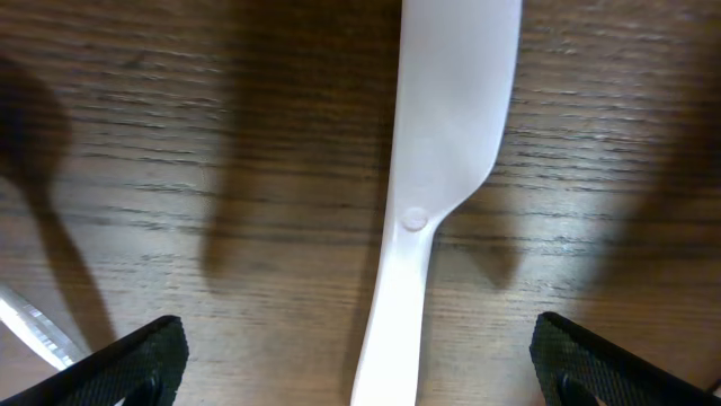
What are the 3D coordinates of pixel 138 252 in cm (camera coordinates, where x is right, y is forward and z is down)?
(-5.9, 9.6, 1.3)

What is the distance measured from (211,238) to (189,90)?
38 mm

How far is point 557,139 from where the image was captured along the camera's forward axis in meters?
0.079

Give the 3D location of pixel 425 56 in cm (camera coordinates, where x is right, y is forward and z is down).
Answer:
(1.2, 6.8, -2.8)

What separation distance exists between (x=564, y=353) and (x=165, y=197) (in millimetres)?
99

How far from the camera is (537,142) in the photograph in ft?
0.260

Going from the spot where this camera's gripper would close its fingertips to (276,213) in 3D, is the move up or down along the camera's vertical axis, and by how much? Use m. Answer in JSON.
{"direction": "up", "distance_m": 0.031}

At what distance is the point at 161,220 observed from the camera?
0.091 m

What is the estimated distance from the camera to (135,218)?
9.0cm

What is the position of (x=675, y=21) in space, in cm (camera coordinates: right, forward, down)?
(5.8, 6.7, -3.3)

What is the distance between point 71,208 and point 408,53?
8.8 centimetres

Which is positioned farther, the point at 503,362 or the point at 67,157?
the point at 503,362

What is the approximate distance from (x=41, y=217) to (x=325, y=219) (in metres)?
0.071

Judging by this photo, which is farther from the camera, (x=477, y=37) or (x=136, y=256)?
(x=136, y=256)

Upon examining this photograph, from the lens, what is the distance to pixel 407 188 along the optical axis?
0.270 feet

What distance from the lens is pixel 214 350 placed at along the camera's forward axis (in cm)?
11.7

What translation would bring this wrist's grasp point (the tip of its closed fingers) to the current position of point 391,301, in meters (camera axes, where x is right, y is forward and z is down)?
(0.009, 0.008, -0.006)

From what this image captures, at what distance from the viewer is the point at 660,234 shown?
9.2 centimetres

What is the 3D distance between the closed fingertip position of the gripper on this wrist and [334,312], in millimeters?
15

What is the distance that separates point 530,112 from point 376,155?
0.033 metres

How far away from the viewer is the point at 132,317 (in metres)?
0.109

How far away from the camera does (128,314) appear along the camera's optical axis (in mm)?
109

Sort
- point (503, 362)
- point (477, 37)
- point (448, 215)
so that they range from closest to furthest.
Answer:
point (477, 37) → point (448, 215) → point (503, 362)

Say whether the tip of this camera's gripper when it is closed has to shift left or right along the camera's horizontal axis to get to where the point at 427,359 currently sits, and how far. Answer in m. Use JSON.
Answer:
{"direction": "right", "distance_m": 0.022}

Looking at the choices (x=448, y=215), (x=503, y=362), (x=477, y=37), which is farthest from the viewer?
(x=503, y=362)

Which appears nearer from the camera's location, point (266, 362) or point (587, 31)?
point (587, 31)
